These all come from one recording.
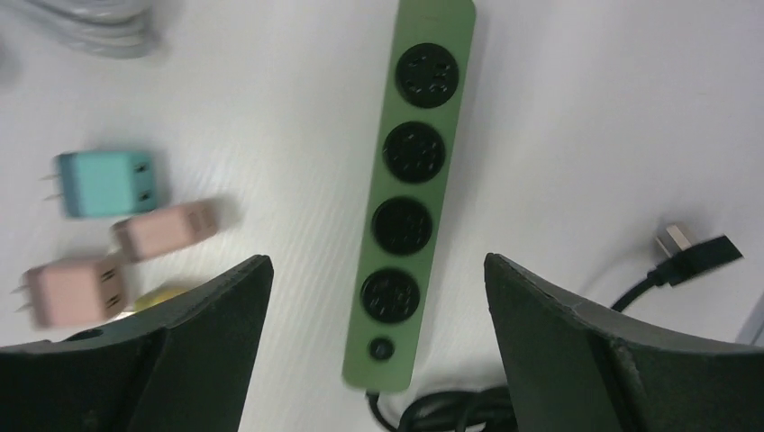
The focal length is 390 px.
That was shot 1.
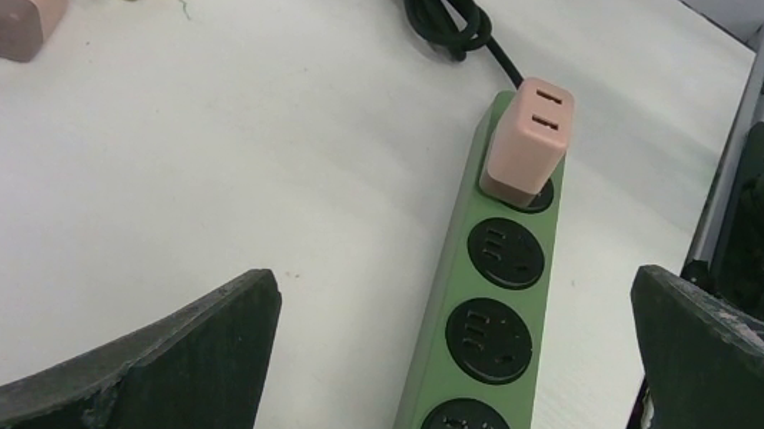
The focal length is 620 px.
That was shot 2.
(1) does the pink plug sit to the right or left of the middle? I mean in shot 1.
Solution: left
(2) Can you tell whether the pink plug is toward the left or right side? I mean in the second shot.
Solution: right
